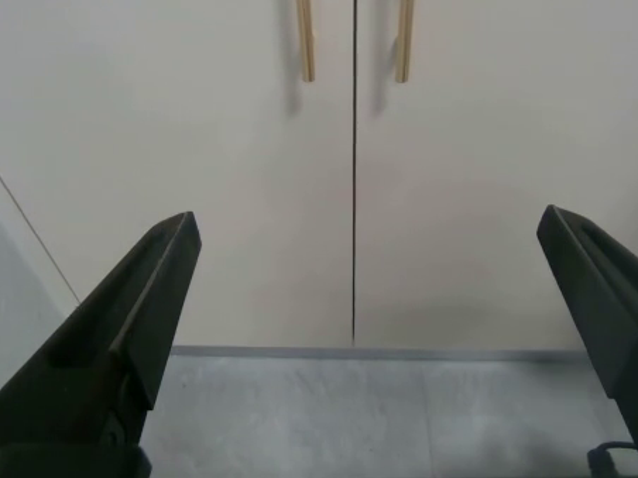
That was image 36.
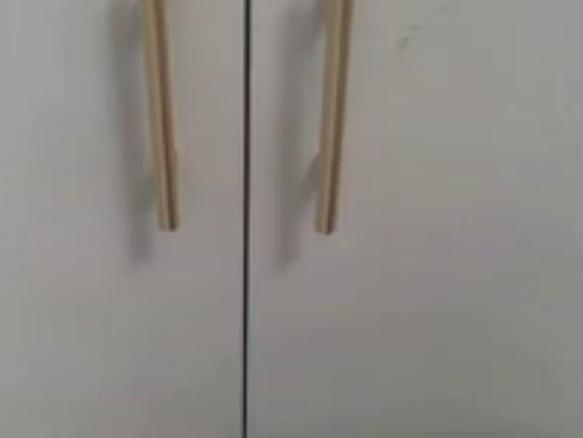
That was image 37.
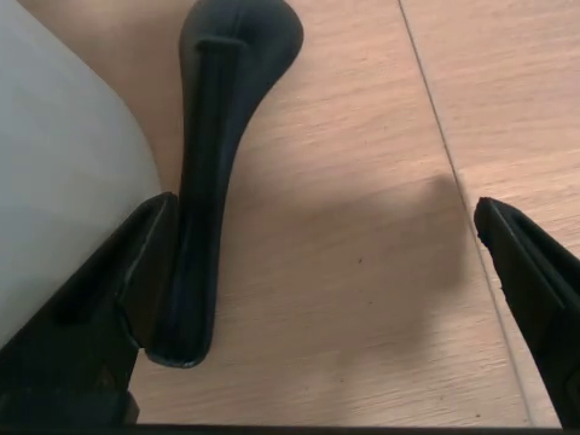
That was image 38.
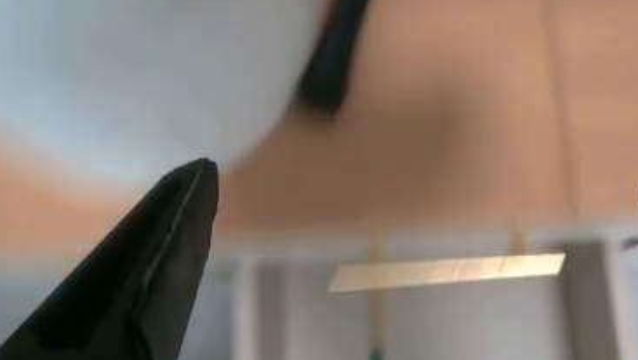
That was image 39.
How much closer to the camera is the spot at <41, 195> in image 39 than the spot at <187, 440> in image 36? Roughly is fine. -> 17 inches
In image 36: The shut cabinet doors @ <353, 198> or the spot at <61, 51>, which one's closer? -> the spot at <61, 51>
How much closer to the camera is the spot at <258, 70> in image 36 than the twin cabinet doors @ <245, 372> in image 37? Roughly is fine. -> 6 inches
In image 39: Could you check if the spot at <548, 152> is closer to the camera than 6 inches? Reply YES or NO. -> NO
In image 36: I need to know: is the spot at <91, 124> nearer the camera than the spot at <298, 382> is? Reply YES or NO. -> YES
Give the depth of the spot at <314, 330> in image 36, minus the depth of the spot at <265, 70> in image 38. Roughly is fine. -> 19 inches
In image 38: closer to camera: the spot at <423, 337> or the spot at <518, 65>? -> the spot at <423, 337>
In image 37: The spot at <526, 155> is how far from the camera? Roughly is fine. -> 18 inches
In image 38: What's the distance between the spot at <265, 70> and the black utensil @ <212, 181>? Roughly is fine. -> 2 inches
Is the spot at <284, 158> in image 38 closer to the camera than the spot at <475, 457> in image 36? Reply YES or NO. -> YES
